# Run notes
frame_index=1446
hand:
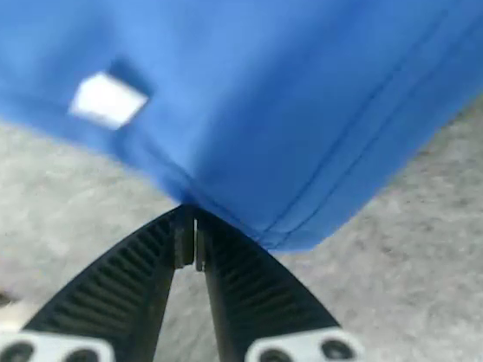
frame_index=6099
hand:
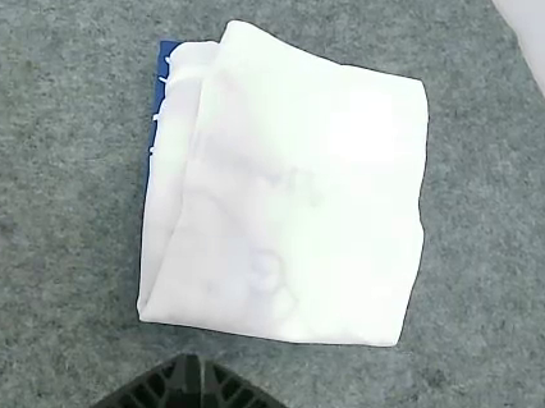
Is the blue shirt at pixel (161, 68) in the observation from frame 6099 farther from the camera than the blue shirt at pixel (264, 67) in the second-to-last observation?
Yes
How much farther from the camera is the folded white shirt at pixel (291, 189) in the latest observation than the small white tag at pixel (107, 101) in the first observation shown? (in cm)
18.4 centimetres
